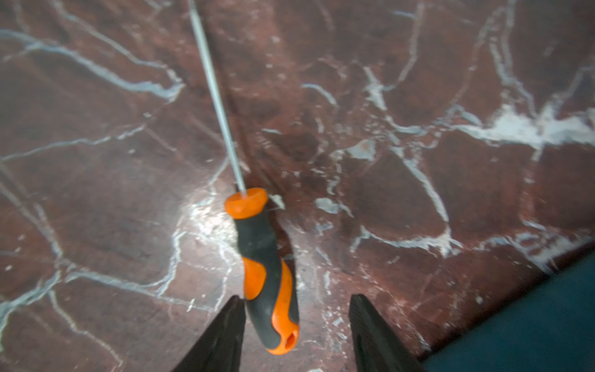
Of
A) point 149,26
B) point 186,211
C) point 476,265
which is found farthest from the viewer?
point 476,265

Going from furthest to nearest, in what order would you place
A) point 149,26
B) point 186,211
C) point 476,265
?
point 476,265
point 186,211
point 149,26

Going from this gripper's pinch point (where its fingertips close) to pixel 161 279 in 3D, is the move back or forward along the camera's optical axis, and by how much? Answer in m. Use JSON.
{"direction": "forward", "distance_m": 0.020}

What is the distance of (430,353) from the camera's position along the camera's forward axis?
0.14m

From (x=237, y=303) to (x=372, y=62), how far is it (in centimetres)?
11.3

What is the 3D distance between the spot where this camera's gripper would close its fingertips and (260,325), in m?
0.02

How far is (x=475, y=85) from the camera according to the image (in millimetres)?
98

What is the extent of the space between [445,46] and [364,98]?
1.60 inches

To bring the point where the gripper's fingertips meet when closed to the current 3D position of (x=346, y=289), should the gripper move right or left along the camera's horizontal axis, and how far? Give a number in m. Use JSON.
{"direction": "right", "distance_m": 0.030}

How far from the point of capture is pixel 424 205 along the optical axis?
0.372ft

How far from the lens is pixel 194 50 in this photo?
0.09 meters

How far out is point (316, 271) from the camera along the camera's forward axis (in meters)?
0.12

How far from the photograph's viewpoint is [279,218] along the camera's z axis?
110 mm

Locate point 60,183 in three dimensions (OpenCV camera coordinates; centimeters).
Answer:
(-11.2, -0.1, 9.8)

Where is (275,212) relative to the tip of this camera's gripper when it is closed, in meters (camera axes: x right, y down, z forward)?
(-0.011, -0.037, 0.014)

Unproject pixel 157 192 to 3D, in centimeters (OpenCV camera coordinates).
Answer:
(-6.9, 0.3, 10.2)

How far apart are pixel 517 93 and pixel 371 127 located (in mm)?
72

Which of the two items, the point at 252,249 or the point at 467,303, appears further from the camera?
the point at 467,303

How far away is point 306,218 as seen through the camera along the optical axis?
0.365 feet

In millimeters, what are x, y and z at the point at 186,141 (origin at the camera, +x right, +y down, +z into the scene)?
(-51, -19, 97)

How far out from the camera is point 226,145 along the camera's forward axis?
9.8cm

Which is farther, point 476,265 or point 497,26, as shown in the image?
point 476,265

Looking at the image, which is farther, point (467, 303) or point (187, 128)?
point (467, 303)

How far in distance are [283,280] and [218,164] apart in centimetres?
6.0

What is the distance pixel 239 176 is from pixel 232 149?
1.3 cm

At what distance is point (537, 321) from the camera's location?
4.57 inches

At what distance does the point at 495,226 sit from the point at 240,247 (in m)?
0.14
